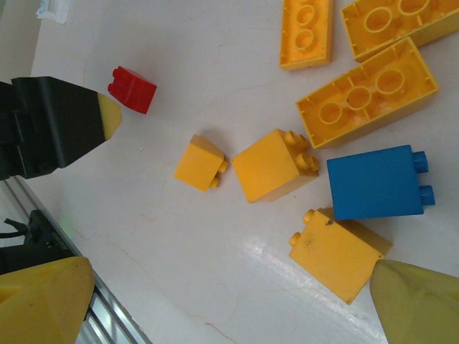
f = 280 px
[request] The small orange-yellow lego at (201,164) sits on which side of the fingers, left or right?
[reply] Relative to the end effector, the small orange-yellow lego at (201,164) falls on the left.
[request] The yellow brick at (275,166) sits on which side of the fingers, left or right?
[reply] Relative to the end effector, the yellow brick at (275,166) falls on the right.
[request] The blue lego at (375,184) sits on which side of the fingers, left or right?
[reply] Relative to the end effector, the blue lego at (375,184) falls on the right.
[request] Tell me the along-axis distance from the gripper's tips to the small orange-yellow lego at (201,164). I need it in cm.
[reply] For the fingertips to be even with the small orange-yellow lego at (201,164), the arm must advance 12.4 centimeters.
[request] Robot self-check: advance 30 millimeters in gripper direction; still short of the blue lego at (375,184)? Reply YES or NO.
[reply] YES
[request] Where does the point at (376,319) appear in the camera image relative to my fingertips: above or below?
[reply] The point at (376,319) appears below the fingertips in the camera image.
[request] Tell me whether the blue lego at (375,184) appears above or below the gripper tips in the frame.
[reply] The blue lego at (375,184) appears above the gripper tips in the frame.
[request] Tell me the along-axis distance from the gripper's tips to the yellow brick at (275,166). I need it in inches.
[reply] Ignoring sideways offset, the yellow brick at (275,166) is ahead of the fingertips along the gripper's axis by 3.2 inches.
